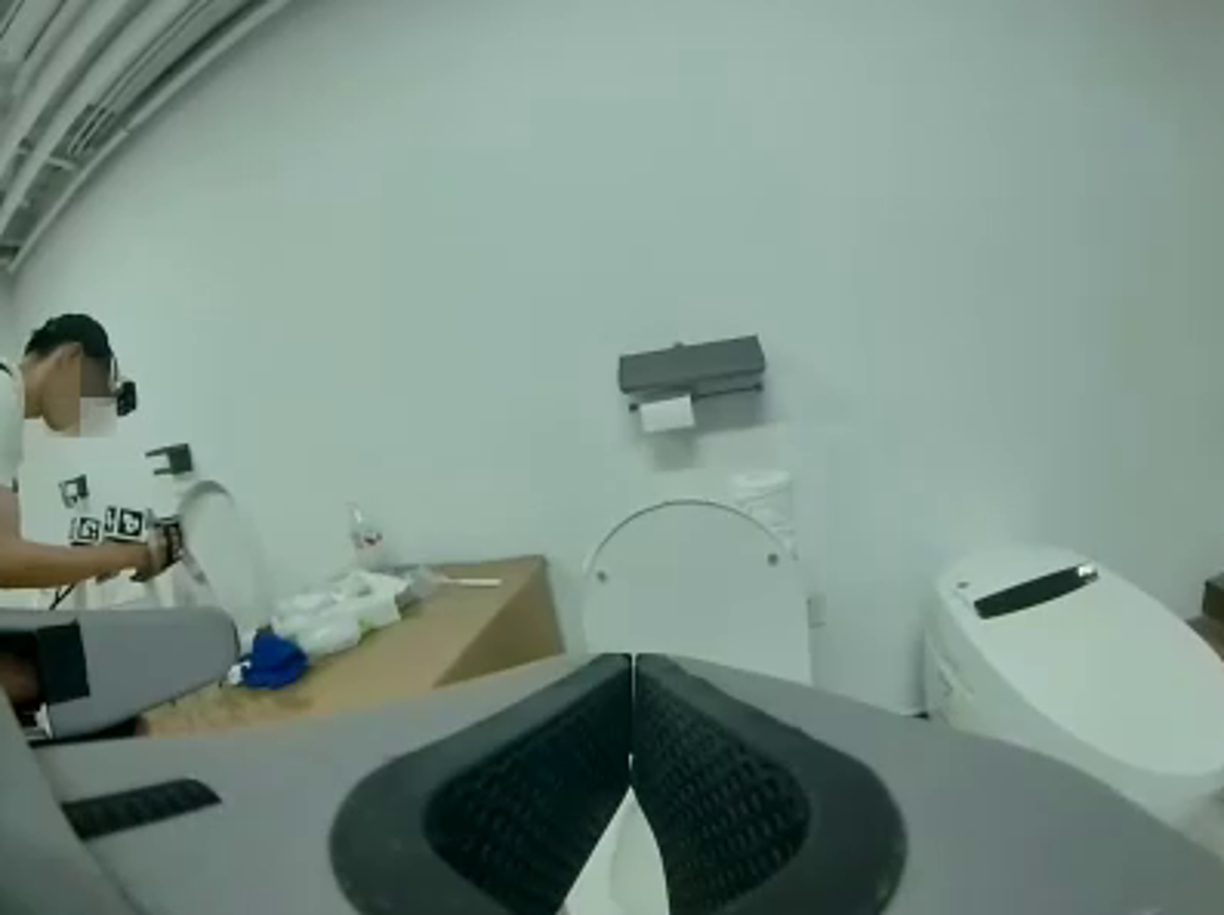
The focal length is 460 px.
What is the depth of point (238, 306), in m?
1.16
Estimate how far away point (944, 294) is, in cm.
87.8
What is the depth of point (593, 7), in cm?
90.8
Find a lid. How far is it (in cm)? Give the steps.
Location: (685, 577)
Endpoints: (588, 566), (802, 597)
Size in the image = sqrt((802 - 588)^2 + (597 - 566)^2) = 216 px
Physical size: about 34.9 cm
Distance = focal length * physical size / size in the image = 460 * 34.9 / 216 = 74.3 cm
